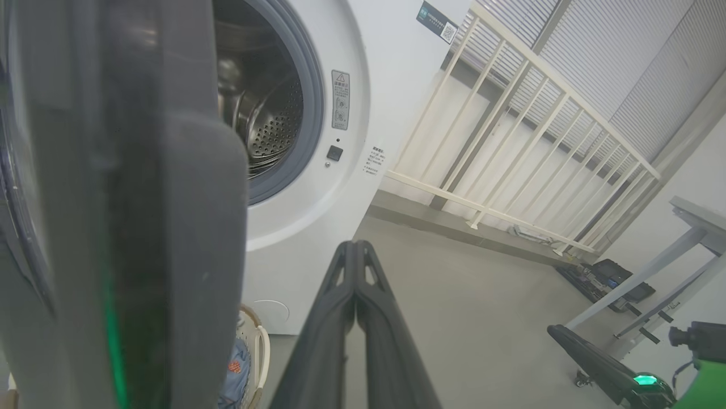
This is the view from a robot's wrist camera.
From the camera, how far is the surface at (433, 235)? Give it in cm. 153.6 cm.
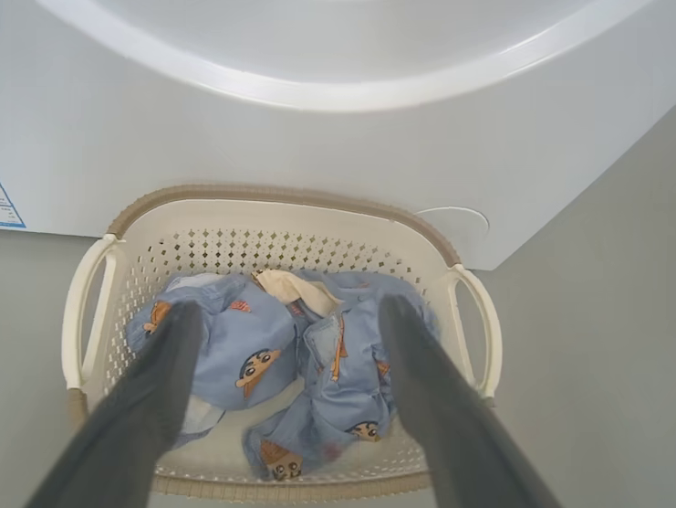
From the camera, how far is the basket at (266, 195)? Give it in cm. 38.4 cm.
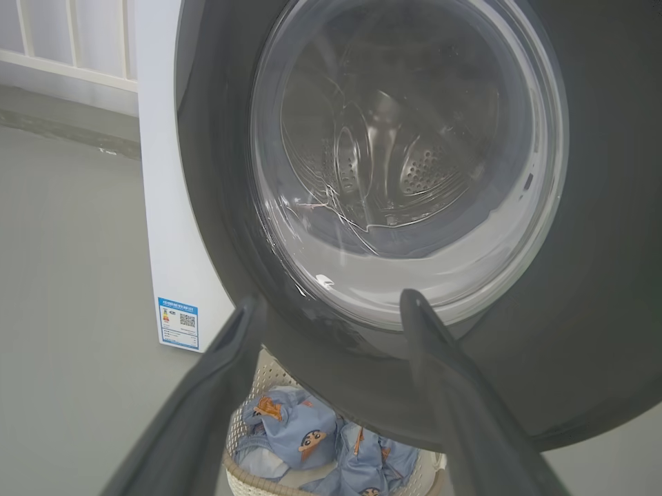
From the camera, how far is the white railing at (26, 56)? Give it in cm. 118.5 cm.
